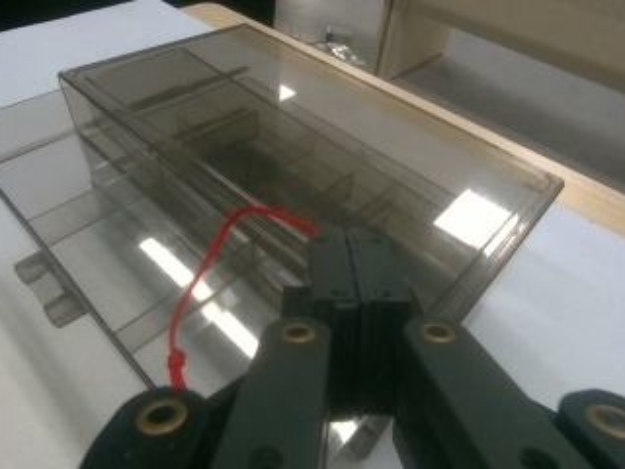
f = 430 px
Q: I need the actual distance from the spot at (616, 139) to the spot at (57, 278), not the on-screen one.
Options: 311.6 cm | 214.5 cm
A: 214.5 cm
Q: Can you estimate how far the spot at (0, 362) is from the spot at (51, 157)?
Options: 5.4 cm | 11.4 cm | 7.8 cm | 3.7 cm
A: 11.4 cm
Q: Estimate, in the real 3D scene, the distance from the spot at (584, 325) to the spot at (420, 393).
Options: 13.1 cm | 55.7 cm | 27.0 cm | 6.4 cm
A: 27.0 cm
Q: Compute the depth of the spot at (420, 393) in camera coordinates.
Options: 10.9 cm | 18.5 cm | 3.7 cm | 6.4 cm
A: 6.4 cm
